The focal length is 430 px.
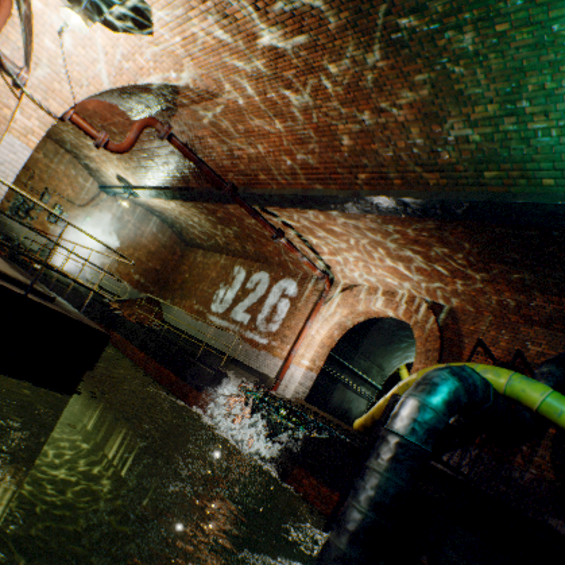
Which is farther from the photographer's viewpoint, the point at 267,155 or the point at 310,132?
the point at 267,155

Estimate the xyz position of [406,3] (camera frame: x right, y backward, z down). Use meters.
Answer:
(1.25, -5.05, -2.84)

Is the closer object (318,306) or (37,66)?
(37,66)

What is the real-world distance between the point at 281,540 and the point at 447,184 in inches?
292

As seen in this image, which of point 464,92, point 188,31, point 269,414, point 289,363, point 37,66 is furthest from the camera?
point 289,363

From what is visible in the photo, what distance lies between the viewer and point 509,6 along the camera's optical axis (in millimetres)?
4617

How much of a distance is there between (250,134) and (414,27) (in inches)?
168

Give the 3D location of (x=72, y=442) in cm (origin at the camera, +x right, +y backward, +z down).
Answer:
(-745, -1403, 568)

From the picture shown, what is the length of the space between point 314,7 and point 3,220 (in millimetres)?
15416

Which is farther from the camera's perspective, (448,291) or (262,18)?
(448,291)

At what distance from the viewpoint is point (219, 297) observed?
17.8 m

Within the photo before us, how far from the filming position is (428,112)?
6217 millimetres

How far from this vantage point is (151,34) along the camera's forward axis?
7310 mm

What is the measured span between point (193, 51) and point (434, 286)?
7.52 meters

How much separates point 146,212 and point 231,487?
13847mm

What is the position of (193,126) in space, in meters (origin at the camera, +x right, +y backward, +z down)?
(-2.02, -9.95, -3.38)

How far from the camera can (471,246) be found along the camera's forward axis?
8.87m

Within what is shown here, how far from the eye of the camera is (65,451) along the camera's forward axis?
43.8 feet

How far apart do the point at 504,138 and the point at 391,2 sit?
6.94 ft

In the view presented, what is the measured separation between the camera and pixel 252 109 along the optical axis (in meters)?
8.24

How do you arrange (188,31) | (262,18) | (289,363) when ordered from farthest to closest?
(289,363) > (188,31) > (262,18)

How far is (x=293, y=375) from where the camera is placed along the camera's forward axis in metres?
13.5

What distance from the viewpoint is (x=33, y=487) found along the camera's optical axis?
10.7 m
